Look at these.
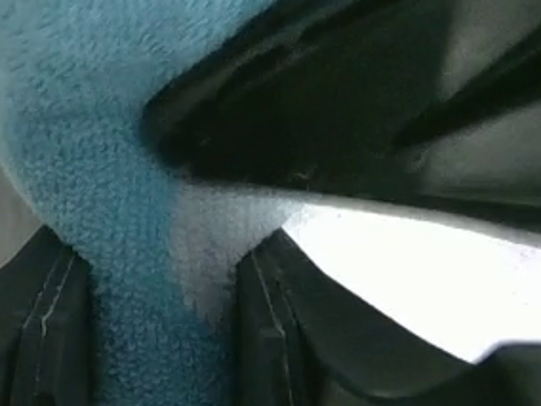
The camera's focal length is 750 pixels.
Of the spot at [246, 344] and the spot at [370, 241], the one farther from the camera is the spot at [370, 241].
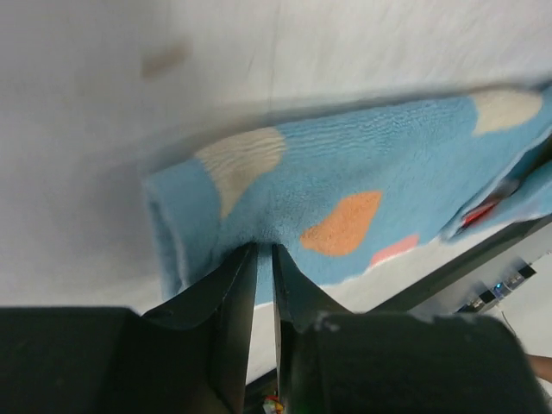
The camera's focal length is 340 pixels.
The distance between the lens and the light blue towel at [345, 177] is 0.14 meters.
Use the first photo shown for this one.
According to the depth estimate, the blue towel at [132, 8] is 0.10 meters from the camera.
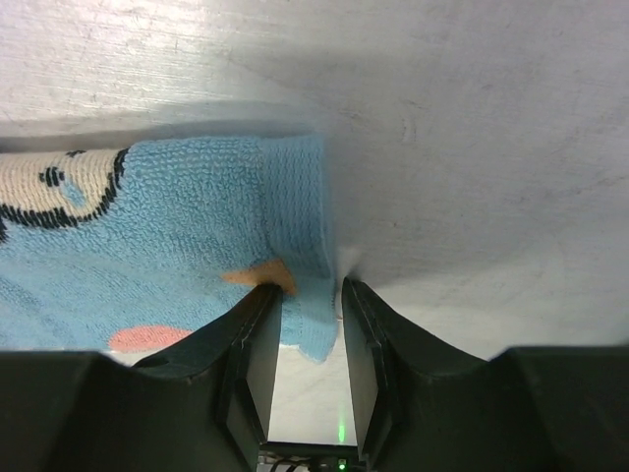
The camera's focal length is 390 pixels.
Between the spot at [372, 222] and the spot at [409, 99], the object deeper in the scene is the spot at [372, 222].
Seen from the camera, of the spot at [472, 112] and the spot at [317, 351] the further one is the spot at [317, 351].
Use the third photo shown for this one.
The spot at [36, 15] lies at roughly 0.07 meters from the camera.
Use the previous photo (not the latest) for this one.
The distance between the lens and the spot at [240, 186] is 0.12 meters.
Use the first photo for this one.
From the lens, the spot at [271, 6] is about 0.10 meters away.
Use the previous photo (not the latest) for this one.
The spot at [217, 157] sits 0.10 meters from the camera.
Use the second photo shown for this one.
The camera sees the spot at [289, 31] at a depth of 0.09 meters.
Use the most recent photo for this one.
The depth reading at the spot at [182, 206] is 0.10 meters.
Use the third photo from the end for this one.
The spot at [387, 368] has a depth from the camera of 0.07 meters.
